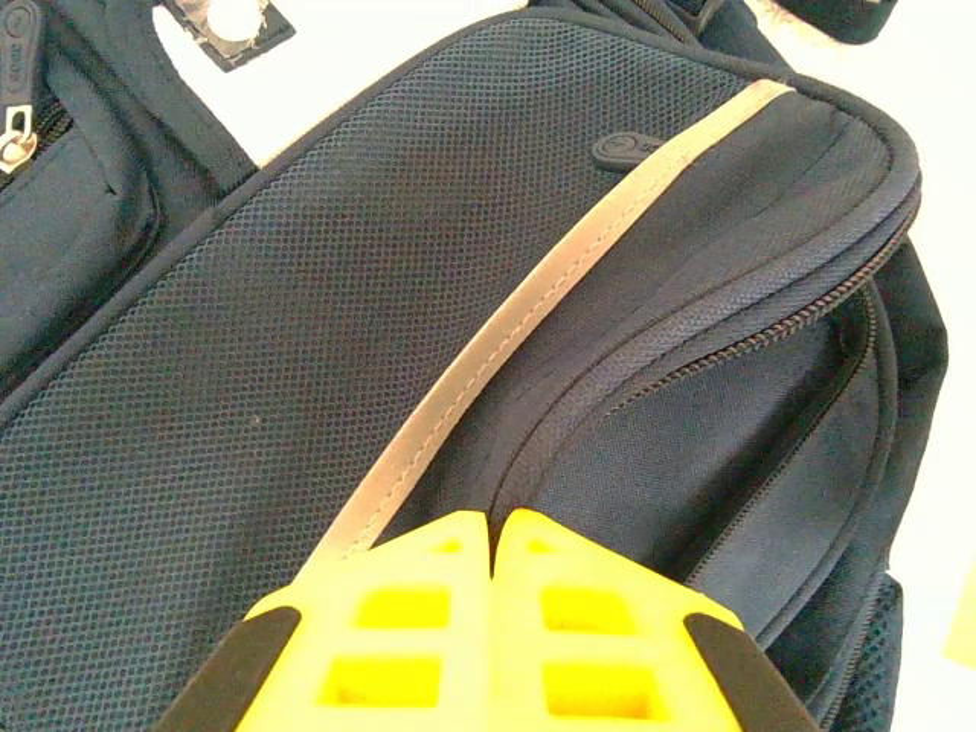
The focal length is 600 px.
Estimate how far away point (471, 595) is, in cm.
6.8
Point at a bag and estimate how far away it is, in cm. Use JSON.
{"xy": [645, 229], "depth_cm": 12.6}
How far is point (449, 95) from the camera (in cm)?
16.2
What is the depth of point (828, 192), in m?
0.112
